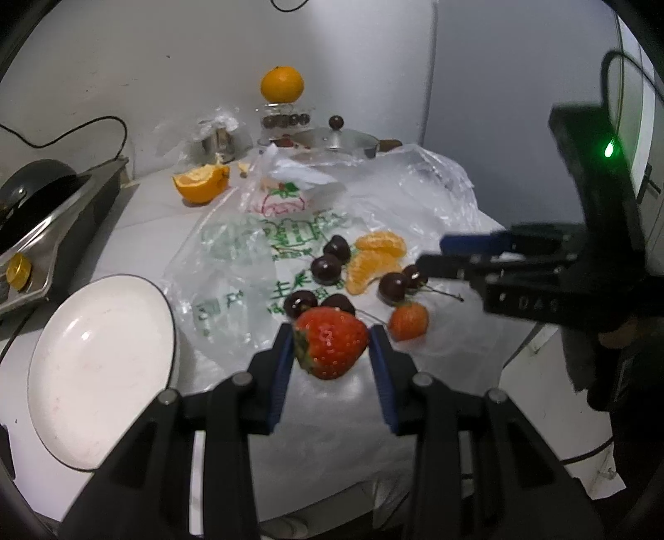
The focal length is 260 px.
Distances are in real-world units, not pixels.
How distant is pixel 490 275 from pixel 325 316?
0.09m

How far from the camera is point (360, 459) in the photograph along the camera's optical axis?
4.79 inches

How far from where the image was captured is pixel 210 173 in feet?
1.06

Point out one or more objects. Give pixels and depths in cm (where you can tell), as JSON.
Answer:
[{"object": "red strawberry", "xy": [330, 343], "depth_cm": 10.0}, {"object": "plastic bag", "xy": [233, 258], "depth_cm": 24.4}, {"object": "whole orange", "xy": [282, 83], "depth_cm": 41.6}, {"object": "lidded pot", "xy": [345, 139], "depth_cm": 42.5}, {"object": "white plate", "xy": [100, 374]}]

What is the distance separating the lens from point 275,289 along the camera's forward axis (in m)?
0.23

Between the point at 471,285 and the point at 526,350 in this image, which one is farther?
the point at 526,350

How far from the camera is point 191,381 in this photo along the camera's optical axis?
15.2 centimetres

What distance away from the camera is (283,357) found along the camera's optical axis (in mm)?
92

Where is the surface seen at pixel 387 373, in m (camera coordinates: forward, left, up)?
(0.083, -0.020, -0.037)

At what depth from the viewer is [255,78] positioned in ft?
1.61

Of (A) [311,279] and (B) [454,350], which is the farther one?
(A) [311,279]

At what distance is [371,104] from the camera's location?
0.69 metres

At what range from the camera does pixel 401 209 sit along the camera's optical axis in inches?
11.31

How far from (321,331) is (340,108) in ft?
2.45

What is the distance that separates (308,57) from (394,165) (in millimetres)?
525

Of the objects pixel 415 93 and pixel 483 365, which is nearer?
pixel 483 365

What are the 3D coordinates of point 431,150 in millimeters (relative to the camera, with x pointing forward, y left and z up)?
(599, -277, 319)

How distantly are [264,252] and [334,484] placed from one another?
22.3 cm
